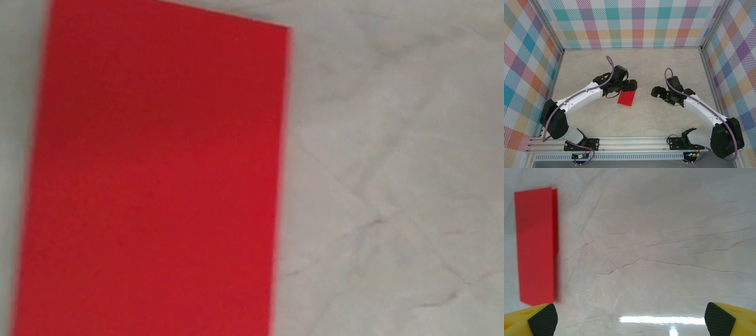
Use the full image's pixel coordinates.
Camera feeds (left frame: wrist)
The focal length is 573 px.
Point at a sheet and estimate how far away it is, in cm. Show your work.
Pixel: (150, 239)
Endpoints: (21, 236), (275, 253)
Span in pixels = sqrt((275 - 21)^2 + (253 - 236)^2) = 255 px
Physical span ≈ 10.0 cm
Distance from the camera = focal length * physical span / span in pixels = 573 * 10.0 / 255 = 22.5 cm
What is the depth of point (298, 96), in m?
0.263
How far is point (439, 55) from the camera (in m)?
0.293
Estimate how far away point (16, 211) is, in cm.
21.7
